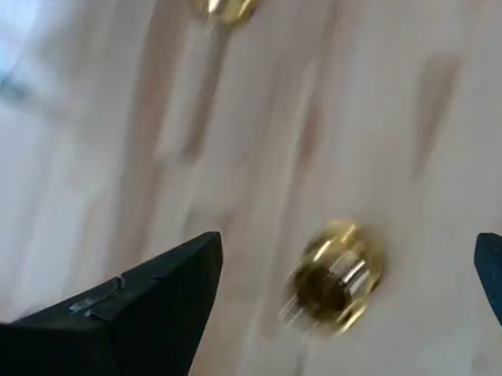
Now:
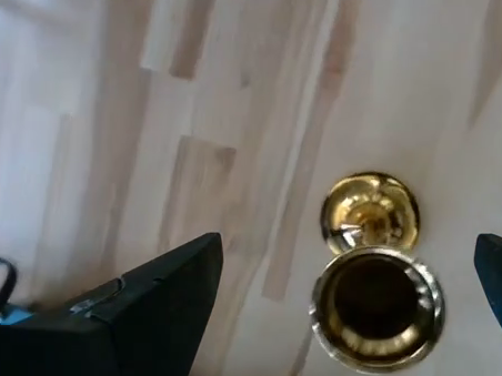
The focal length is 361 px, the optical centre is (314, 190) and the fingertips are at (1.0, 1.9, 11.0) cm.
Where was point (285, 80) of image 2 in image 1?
[270, 159]
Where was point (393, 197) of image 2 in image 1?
[362, 243]
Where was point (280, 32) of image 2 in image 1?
[265, 121]
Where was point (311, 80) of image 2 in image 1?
[289, 161]
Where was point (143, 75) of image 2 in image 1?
[158, 162]
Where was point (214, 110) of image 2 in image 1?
[216, 183]
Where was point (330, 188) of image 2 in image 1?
[311, 236]
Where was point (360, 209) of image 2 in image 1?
[336, 252]
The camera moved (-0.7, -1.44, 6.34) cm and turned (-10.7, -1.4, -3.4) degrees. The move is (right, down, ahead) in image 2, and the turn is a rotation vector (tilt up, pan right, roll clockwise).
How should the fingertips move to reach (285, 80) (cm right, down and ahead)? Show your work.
Match in image 1: (270, 159)
Lens distortion: small
Corrected for the turn = (270, 159) rotated by (10.7, 1.4, 3.4) degrees = (282, 87)
Parallax in y = 87 - 80 = 7 px, too small to triangulate
Estimated depth ≈ 25.2 cm
Right of the camera = (x - centre x) × depth / focal length = (285 - 314) × 25.2 / 361 = -2.0 cm
Down from the camera = (y - centre y) × depth / focal length = (80 - 190) × 25.2 / 361 = -7.7 cm
Offset = (right, down, depth) - fingertips = (-2.0, -7.7, 25.2) - (1.0, 1.9, 11.0) = (-3.0, -9.6, 14.2) cm
Is that point where the fingertips would close? no
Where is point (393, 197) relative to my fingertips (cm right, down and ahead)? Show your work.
Match in image 1: (362, 243)
Lens distortion: small
Corrected for the turn = (362, 243) rotated by (10.7, 1.4, 3.4) degrees = (369, 178)
Parallax in x = 369 - 393 = -24 px
Pixels from centre = 369 - 314 = 55 px
Depth = (focal length × move right - pixels from centre × move ahead) / parallax = (361 × (-0.7) - 55 × 6.34) / (-24) = (-252.7 - 348.7) / (-24) = -601.4 / (-24) = 25.1 cm
Right of the camera = (x - centre x) × depth / focal length = (393 - 314) × 25.1 / 361 = 5.5 cm
Down from the camera = (y - centre y) × depth / focal length = (197 - 190) × 25.1 / 361 = 0.5 cm
Offset = (right, down, depth) - fingertips = (5.5, 0.5, 25.1) - (1.0, 1.9, 11.0) = (4.5, -1.4, 14.1) cm
Is that point where the fingertips would close? no
